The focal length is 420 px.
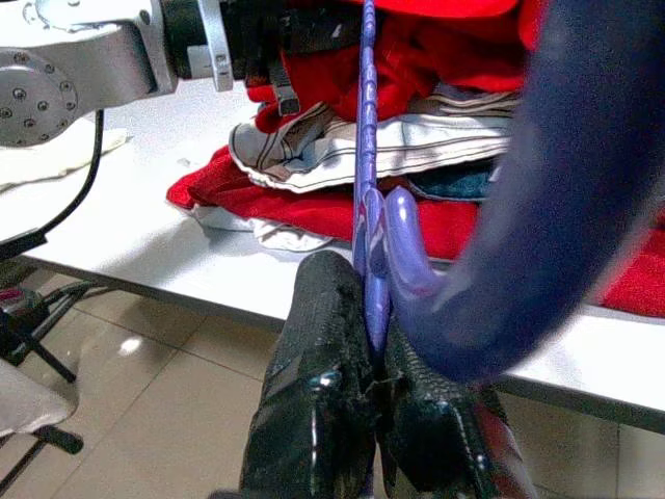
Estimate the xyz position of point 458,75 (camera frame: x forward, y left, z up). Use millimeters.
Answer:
(246, -76, 101)

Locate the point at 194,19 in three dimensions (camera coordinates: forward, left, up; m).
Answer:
(0.230, 0.075, 0.125)

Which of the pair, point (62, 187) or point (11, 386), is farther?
point (11, 386)

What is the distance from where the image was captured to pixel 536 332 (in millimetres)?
46

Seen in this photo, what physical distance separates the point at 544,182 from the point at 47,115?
0.257 metres

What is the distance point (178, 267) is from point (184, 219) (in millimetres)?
68

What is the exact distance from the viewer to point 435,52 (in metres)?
0.244

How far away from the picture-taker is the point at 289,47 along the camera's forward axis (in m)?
0.250

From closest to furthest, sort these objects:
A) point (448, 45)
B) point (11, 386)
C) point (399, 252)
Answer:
point (399, 252) → point (448, 45) → point (11, 386)

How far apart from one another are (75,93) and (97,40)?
0.100ft

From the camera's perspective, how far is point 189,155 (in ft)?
1.600

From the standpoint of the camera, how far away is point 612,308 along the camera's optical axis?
20.2 centimetres

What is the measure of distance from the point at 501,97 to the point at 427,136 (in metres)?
0.048

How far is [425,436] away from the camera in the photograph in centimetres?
5.8

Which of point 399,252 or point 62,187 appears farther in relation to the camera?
point 62,187

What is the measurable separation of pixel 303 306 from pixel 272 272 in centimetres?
22.5

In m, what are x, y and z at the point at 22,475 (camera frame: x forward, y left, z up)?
(1.067, 0.789, -0.591)

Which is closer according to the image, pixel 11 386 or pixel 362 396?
pixel 362 396

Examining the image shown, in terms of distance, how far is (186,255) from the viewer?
33.8cm

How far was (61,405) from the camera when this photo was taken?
3.811 ft

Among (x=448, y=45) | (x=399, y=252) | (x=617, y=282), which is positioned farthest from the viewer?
(x=448, y=45)

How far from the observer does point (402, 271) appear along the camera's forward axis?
6.4 centimetres

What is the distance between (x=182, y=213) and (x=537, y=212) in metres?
0.384
